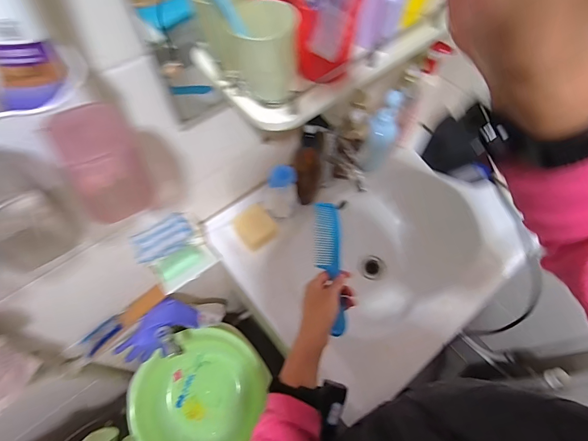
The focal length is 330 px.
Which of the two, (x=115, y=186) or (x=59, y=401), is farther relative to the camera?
(x=59, y=401)

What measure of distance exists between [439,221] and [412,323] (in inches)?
9.54

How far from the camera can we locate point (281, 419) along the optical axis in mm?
373

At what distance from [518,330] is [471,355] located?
1.216 feet

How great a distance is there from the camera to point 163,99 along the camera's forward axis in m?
0.433

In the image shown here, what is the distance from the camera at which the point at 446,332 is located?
25.87 inches

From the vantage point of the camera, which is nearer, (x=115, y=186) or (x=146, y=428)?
(x=115, y=186)

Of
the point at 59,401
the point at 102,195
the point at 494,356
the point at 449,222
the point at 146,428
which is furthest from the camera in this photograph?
the point at 494,356

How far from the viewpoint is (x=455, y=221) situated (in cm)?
74.5

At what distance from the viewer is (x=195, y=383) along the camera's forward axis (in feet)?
3.077

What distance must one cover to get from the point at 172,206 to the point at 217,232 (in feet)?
0.406

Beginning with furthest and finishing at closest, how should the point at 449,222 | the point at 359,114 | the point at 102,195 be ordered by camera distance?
the point at 449,222 > the point at 359,114 > the point at 102,195

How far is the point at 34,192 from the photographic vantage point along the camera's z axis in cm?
30.2

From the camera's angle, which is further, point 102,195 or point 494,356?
point 494,356

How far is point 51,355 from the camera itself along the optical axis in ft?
2.152

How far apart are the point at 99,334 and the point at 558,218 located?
2.667 feet

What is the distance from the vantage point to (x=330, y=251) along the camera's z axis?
1.773 feet

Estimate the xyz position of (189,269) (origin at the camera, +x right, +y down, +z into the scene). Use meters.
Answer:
(-0.201, 0.094, 0.640)

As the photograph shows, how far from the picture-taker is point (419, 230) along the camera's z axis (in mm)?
808

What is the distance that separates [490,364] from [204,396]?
1017 mm

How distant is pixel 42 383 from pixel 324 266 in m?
0.966

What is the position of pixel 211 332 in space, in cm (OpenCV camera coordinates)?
(-22.2, 30.4, 89.5)

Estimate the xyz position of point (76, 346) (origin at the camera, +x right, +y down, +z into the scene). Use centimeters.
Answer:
(-45.8, 26.4, 69.5)
